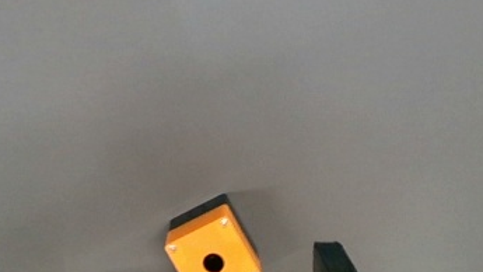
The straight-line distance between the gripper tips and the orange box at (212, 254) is 41 cm.
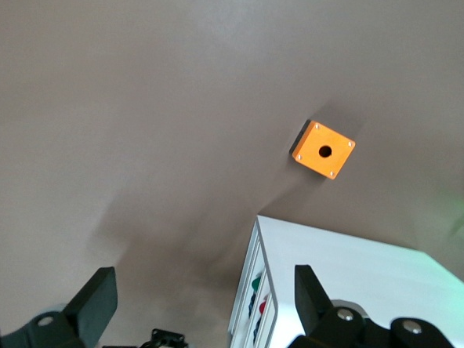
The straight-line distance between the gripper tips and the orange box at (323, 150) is 40 cm.
